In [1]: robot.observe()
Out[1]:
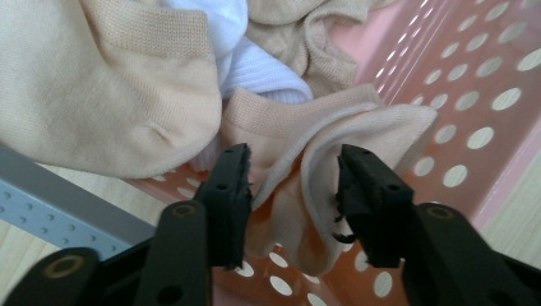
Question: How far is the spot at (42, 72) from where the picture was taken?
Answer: 8.9 cm

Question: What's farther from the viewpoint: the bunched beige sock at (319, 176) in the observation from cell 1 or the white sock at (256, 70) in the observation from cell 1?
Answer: The white sock

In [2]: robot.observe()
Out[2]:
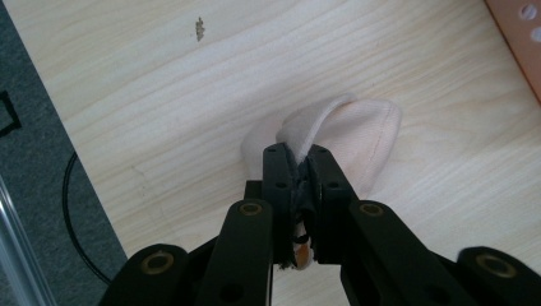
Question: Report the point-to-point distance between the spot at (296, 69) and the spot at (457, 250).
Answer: 16.2 cm

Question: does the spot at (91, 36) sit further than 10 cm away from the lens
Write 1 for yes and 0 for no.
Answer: 1

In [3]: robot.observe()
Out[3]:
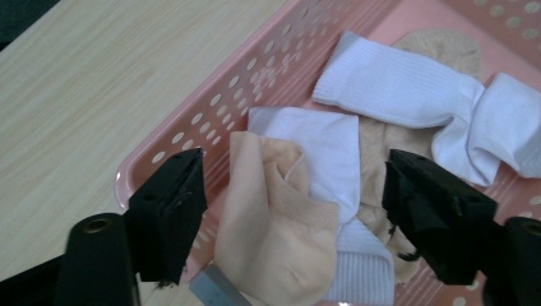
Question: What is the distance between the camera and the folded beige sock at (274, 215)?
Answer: 17.3 cm

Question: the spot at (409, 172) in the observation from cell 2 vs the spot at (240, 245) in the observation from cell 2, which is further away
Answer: The spot at (409, 172) in the observation from cell 2

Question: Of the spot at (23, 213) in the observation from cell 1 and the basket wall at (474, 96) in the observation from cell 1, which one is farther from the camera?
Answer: The basket wall at (474, 96) in the observation from cell 1

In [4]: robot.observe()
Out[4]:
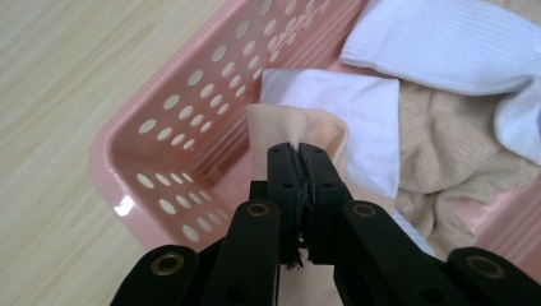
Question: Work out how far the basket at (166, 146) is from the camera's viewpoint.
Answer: 14.7 cm

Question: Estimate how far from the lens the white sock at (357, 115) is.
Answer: 16.1 cm

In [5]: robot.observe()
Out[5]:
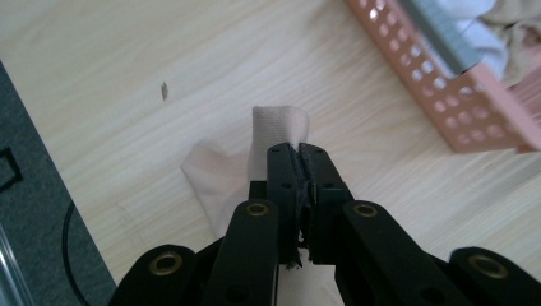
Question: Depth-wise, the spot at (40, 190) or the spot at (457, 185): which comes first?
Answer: The spot at (457, 185)

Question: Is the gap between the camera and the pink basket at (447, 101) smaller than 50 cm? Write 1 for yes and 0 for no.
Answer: 1

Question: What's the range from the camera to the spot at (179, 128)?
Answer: 23.7 cm

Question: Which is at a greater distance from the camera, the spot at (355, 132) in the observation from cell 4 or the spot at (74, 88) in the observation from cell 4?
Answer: The spot at (74, 88) in the observation from cell 4

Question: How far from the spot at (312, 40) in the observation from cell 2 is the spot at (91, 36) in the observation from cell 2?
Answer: 15.0 cm

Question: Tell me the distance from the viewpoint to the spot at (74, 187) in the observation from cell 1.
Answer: 8.3 cm

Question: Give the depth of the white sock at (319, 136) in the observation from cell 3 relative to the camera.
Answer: 20.1 cm

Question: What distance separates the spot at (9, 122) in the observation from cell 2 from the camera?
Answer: 81.9 cm

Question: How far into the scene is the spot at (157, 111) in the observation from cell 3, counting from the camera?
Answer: 23.3 cm

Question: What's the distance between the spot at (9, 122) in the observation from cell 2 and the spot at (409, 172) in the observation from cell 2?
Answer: 108.1 cm

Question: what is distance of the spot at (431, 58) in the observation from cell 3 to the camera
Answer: 21.5 cm

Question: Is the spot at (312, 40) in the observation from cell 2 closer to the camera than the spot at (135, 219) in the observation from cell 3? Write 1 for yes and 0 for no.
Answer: 0

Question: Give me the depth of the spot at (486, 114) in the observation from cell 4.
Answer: 15.8 cm

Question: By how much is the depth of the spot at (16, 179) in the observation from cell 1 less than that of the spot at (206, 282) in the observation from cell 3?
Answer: 5.4 cm

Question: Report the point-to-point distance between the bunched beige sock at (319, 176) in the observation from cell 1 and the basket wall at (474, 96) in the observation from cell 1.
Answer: 7.1 cm

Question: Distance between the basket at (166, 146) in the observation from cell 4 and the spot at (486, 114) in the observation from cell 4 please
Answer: 18.1 cm

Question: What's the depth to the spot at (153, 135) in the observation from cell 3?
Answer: 14.3 cm

